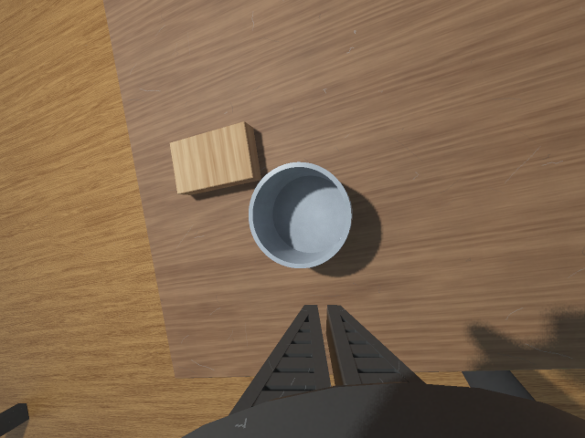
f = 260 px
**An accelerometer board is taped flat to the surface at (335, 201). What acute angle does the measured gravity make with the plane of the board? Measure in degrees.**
90 degrees.

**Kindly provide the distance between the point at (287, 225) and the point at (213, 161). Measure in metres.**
0.119 metres.

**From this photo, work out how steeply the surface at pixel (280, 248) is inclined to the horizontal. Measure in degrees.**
88 degrees.

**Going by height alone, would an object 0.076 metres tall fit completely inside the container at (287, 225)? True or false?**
False.

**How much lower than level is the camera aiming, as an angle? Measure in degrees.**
73 degrees.

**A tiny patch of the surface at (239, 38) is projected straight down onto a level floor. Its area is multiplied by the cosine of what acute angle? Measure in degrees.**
0 degrees.

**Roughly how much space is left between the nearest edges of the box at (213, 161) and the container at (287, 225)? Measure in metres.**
0.024 metres.

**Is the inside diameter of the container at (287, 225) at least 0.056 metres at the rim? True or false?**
True.

